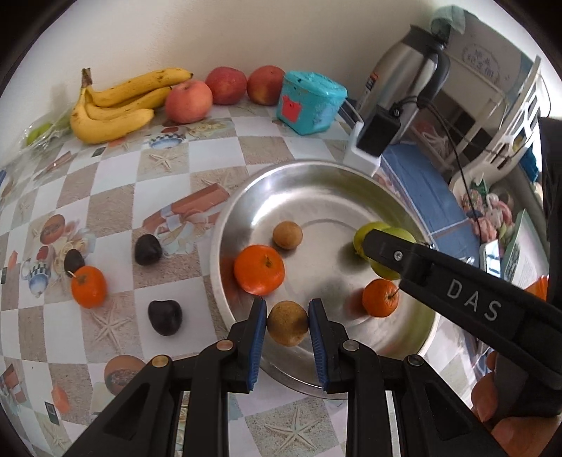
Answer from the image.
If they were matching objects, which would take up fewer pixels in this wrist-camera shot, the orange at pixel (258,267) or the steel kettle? the steel kettle
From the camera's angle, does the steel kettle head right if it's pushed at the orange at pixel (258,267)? no
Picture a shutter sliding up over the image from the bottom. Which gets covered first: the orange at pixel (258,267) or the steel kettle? the orange
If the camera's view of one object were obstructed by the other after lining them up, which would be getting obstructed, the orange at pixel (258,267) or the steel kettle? the steel kettle
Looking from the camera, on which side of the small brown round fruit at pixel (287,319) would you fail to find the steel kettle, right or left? left
